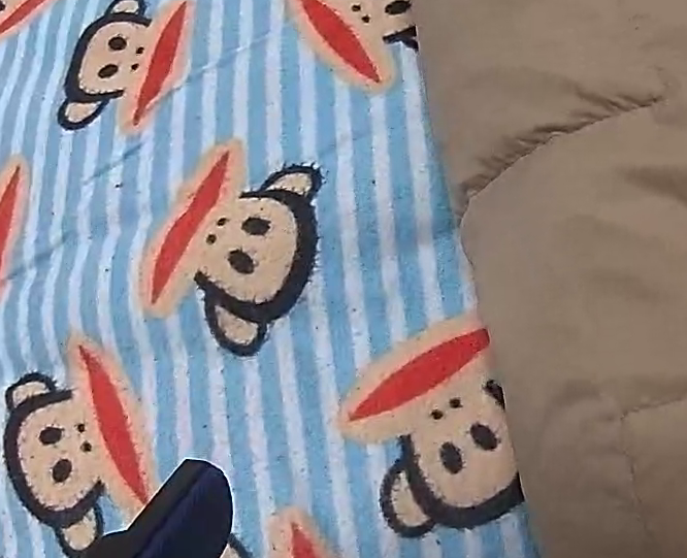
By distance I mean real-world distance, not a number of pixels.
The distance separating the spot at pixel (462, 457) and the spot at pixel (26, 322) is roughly 20 centimetres.
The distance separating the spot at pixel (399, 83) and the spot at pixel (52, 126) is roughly 17 centimetres.
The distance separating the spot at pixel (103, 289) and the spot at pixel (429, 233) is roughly 14 centimetres.
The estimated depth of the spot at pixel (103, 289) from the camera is 26 centimetres.
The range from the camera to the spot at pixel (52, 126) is 29 centimetres.
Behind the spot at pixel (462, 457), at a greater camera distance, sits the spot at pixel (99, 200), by 5 centimetres.
